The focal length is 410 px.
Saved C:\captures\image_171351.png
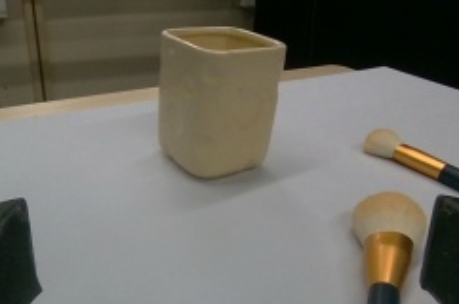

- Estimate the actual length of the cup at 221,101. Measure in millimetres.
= 136
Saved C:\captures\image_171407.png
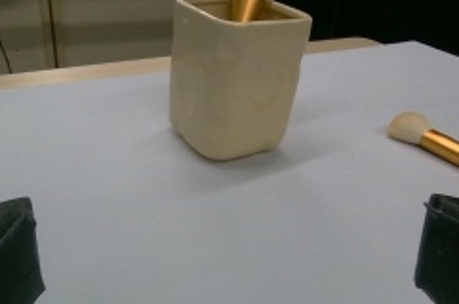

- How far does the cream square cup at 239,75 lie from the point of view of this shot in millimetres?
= 279
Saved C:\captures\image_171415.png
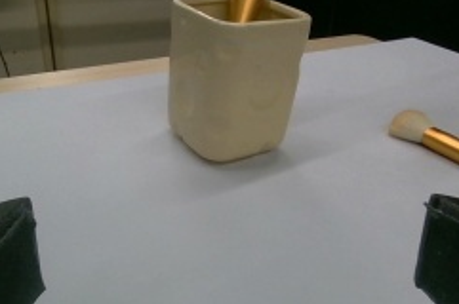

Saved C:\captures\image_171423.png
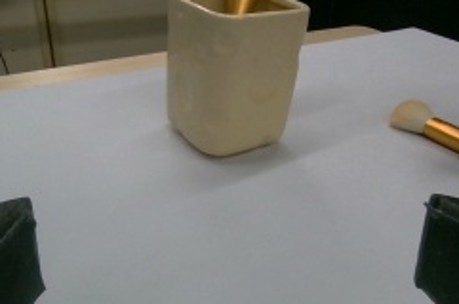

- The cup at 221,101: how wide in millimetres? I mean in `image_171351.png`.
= 97
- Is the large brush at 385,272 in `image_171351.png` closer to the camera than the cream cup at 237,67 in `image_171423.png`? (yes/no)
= yes
